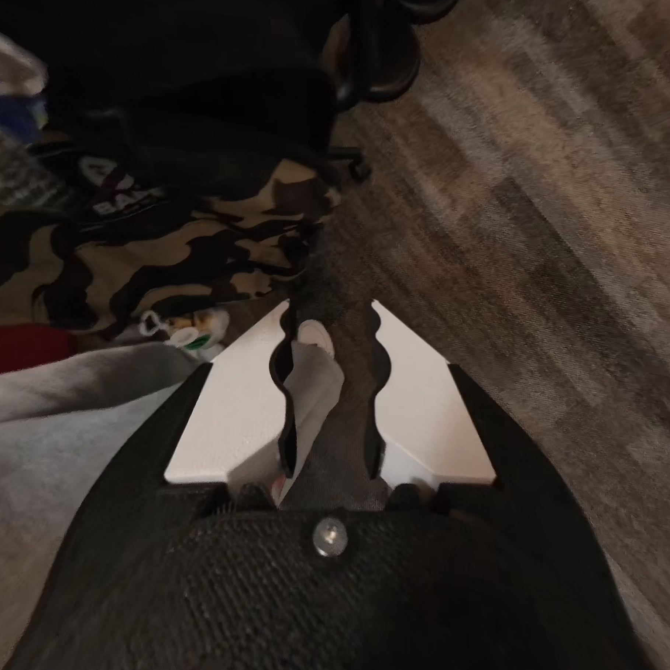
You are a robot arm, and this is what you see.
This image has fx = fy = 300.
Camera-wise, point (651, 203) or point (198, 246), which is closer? point (198, 246)
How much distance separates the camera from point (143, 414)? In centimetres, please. 26
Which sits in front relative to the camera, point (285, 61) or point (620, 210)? point (285, 61)
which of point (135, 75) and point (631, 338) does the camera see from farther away point (631, 338)
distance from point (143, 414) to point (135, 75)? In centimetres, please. 26
